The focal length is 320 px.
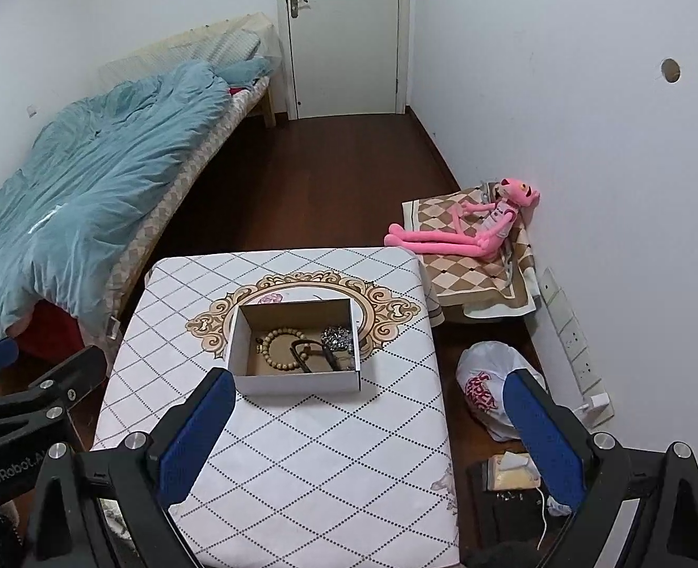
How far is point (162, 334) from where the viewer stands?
0.528 m

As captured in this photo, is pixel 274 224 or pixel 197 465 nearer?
pixel 197 465

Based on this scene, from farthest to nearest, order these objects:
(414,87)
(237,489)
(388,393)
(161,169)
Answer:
(414,87)
(161,169)
(388,393)
(237,489)

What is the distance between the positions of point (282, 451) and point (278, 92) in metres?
2.506

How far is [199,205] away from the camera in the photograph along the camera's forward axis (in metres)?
1.598

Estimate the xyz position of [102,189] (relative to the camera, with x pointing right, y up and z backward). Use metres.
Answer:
(-0.659, 0.244, -0.646)

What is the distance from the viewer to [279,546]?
30.4 centimetres

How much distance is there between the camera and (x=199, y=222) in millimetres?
1497

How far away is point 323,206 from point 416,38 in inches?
59.32

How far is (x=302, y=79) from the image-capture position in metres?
2.100

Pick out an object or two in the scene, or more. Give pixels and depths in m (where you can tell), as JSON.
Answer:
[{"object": "pink plush toy", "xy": [468, 233]}, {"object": "white plastic bag", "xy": [486, 388], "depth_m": 0.695}, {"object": "bracelet", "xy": [277, 342]}, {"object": "power strip", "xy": [572, 336], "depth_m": 0.660}]

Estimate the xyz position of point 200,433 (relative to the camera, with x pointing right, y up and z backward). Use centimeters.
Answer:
(-4.5, -4.5, -8.3)

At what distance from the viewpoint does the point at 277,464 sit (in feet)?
1.256

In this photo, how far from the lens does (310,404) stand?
44.2cm

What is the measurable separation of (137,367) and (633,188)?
978mm

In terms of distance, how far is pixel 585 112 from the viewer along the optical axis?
50.5cm

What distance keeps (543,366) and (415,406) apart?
23.84 inches

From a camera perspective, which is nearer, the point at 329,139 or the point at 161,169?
the point at 161,169
